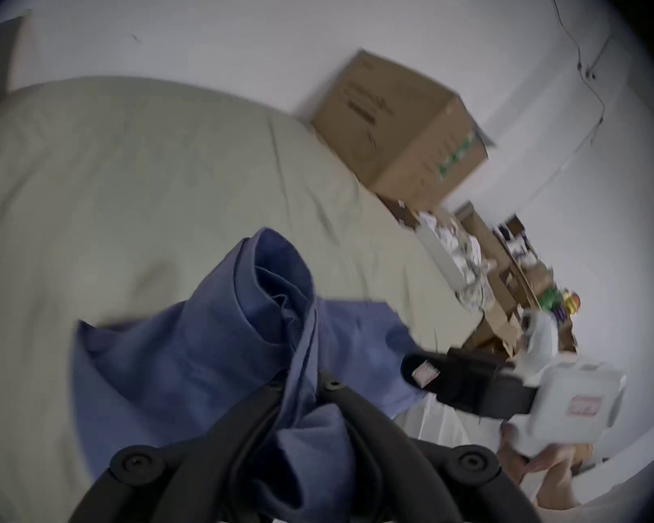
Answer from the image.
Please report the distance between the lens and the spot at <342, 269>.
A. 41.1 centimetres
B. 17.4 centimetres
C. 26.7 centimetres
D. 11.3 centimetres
A
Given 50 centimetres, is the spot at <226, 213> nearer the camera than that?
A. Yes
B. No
A
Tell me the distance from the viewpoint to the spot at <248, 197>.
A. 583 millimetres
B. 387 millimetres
B
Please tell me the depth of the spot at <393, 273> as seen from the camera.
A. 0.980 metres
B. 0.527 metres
B
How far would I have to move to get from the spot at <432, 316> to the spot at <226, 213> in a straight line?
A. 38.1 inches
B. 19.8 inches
B
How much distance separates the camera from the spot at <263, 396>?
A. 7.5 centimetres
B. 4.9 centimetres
A
